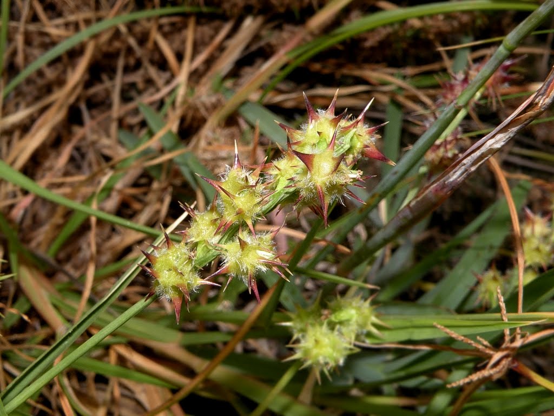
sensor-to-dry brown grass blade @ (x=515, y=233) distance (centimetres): 9.2
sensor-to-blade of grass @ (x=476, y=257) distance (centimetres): 11.2
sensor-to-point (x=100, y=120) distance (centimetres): 13.5
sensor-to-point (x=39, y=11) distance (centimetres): 13.0
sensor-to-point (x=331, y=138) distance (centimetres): 6.4
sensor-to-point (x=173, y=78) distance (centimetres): 13.6
